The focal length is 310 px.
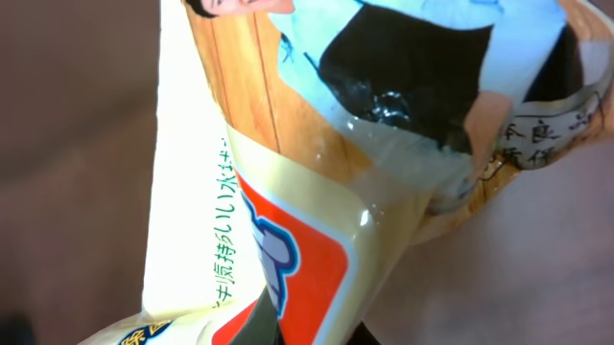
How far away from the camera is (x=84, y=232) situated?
1.240ft

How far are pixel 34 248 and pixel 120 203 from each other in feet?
0.605

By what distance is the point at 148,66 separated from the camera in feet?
1.041

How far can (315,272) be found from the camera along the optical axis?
5.8 centimetres

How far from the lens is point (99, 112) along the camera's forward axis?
1.200 ft

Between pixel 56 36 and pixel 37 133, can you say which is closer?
pixel 56 36

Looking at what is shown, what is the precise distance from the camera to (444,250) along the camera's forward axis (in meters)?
0.210

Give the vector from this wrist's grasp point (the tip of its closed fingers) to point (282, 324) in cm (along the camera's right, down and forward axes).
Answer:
(-0.4, -0.5, -3.4)

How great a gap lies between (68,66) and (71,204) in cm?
18.9

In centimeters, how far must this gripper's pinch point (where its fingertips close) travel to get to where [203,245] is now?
4.5

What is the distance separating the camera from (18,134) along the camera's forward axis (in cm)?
36.5

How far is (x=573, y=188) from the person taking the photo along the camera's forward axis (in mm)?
184

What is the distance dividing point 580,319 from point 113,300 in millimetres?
409

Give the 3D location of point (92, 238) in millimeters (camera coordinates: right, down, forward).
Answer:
(-254, 80, 370)

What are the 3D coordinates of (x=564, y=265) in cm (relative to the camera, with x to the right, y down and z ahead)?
(15.3, 5.6, 18.1)

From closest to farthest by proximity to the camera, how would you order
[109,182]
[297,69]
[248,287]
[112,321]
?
[297,69] → [248,287] → [112,321] → [109,182]

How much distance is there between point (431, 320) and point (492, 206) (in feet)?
0.283

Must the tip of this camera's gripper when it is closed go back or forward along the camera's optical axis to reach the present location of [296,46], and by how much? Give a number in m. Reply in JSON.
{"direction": "back", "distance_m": 0.042}

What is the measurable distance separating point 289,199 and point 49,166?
1.682 feet

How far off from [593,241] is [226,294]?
0.205m

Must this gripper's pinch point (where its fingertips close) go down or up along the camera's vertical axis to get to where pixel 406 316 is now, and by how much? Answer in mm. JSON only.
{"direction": "down", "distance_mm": 66}

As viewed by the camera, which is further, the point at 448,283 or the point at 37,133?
the point at 37,133

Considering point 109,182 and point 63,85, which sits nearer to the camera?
point 63,85

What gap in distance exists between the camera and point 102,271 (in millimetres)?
356

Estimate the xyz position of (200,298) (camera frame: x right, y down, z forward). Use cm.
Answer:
(-4.1, 5.1, 12.3)

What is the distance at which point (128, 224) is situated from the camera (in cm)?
34.6

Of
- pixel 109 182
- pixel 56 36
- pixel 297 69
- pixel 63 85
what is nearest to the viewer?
pixel 297 69
